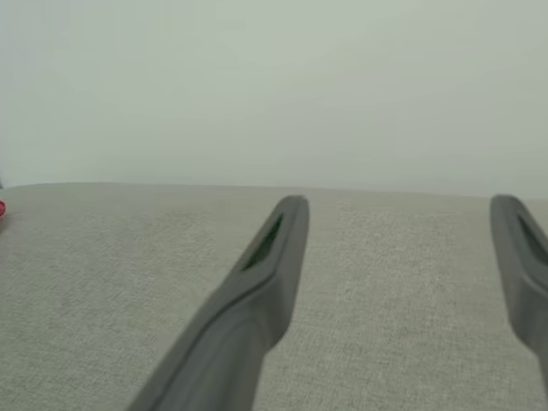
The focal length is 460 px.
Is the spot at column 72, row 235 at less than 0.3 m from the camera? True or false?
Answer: false
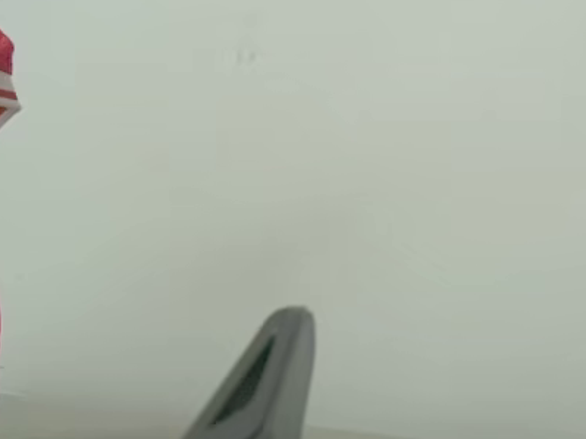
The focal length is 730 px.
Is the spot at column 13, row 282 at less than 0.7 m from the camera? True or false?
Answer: false
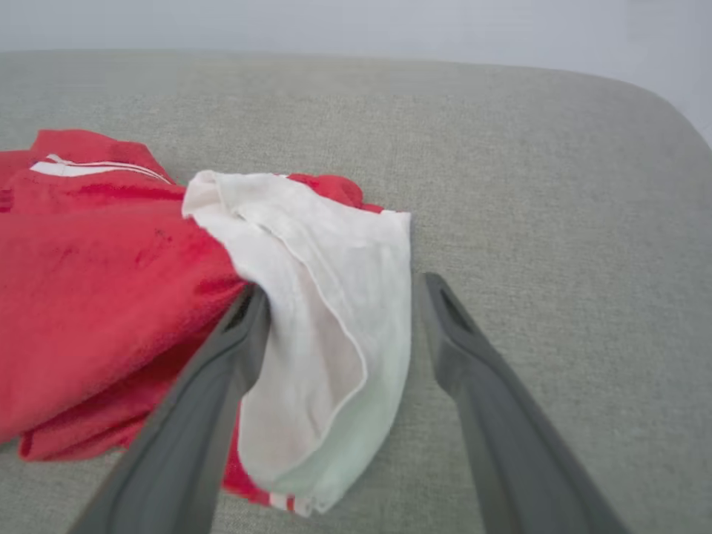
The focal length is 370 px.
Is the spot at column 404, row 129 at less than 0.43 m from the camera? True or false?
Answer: true
